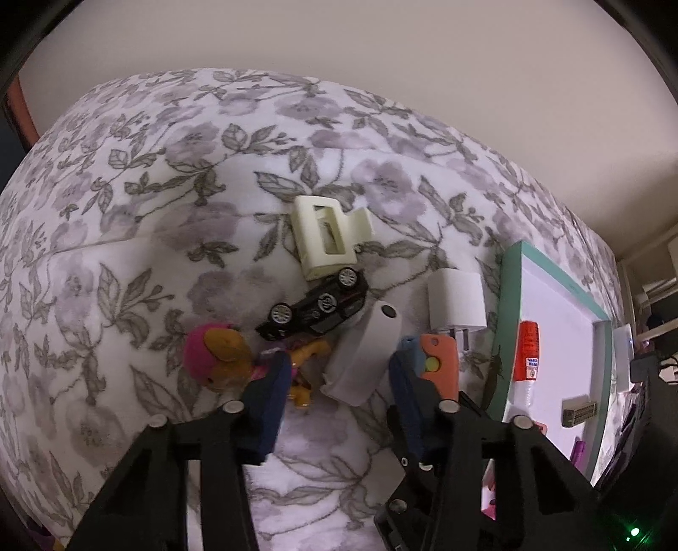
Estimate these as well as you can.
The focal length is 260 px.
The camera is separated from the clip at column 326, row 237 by 17 cm.
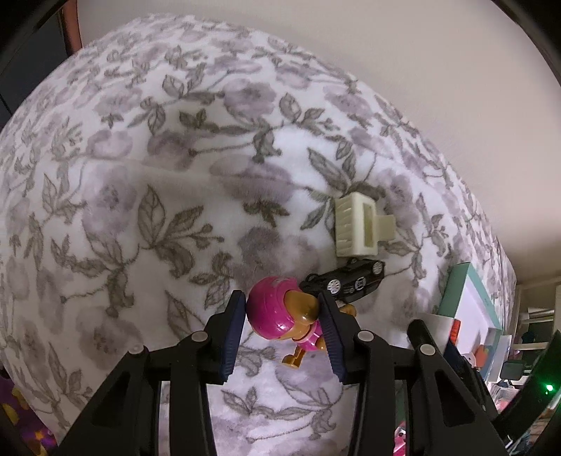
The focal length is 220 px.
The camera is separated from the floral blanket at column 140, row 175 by 15 cm.
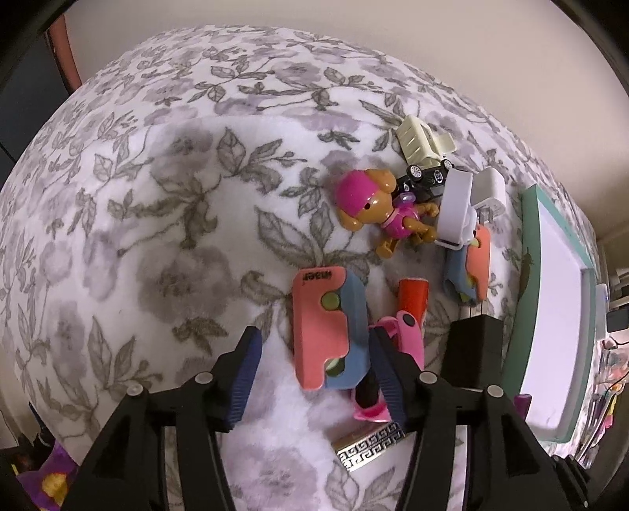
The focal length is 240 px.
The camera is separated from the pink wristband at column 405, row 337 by 12 cm.
